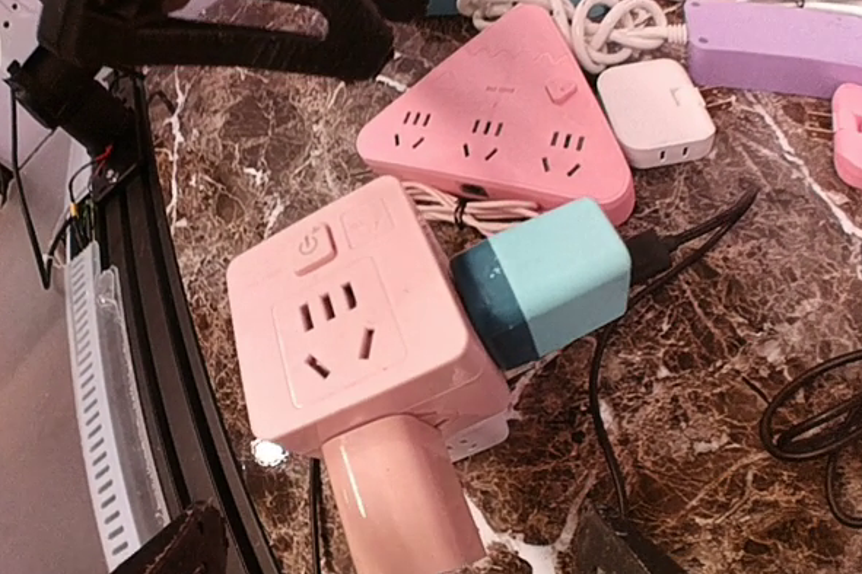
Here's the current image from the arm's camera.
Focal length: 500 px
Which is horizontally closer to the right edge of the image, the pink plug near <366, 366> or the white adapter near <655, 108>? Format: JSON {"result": "the white adapter"}
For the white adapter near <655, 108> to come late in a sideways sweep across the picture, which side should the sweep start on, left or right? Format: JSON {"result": "left"}
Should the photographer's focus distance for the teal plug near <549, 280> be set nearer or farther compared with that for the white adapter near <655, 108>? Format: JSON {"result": "nearer"}
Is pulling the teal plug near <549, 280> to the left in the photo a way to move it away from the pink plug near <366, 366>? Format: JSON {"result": "no"}
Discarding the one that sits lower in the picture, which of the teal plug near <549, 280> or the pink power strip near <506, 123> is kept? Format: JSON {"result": "the pink power strip"}
